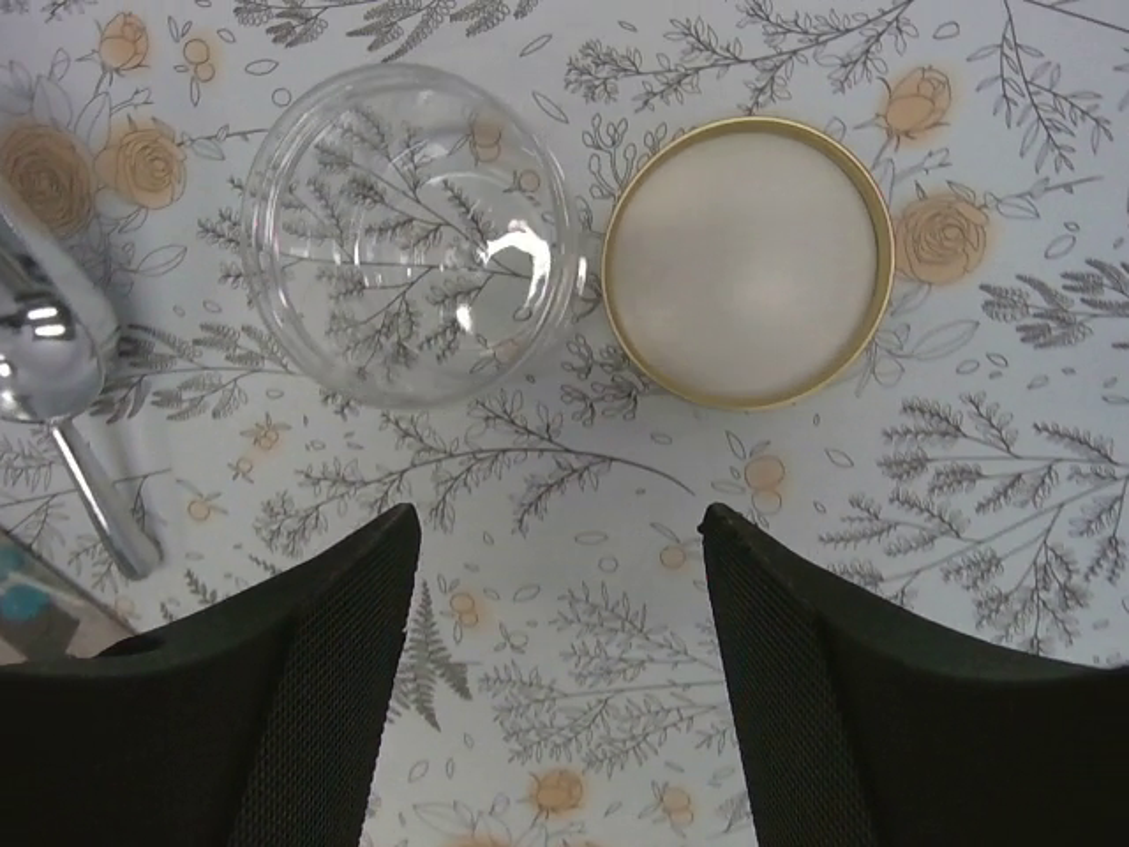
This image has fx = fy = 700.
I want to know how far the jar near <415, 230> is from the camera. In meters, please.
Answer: It's 0.227 m away.
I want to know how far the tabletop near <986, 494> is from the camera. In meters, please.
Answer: It's 0.220 m away.
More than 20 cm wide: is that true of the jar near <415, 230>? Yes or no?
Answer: no
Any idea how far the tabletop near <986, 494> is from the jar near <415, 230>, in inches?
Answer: The distance is about 8.0 in.
